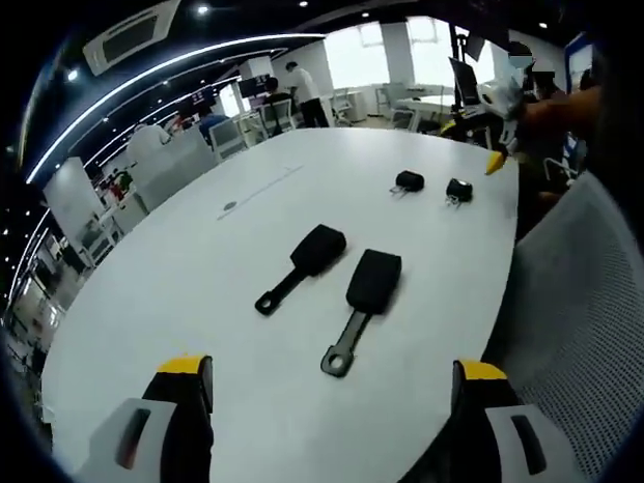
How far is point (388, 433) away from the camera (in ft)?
0.41

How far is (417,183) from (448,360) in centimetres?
32.4

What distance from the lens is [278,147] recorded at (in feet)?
2.71

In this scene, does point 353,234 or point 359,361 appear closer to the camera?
point 359,361

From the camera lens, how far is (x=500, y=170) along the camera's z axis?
1.379 feet

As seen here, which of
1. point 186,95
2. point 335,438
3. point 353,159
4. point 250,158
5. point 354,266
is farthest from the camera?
point 186,95

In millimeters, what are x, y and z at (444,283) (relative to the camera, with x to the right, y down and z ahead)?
(145, 48, 229)

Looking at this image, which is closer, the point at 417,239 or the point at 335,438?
the point at 335,438

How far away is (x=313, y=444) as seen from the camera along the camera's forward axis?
0.429ft

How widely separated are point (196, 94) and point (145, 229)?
15.358 feet

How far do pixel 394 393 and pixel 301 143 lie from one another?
2.767ft

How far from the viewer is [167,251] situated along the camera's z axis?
16.50 inches

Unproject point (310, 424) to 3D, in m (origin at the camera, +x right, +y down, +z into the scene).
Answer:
(-0.012, 0.163, 0.146)

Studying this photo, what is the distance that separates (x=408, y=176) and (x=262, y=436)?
457 millimetres

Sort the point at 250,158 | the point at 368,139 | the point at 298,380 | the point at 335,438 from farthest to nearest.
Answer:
the point at 250,158 → the point at 368,139 → the point at 298,380 → the point at 335,438

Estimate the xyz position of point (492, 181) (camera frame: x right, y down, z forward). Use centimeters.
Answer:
(38.8, -14.6, 38.2)

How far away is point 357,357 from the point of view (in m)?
0.19

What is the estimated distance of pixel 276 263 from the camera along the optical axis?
1.024 feet

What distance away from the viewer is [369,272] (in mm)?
231

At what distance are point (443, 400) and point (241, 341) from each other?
0.735ft

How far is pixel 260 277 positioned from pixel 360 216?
0.610ft

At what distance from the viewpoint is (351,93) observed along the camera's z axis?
3.66 meters

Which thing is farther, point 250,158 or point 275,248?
point 250,158
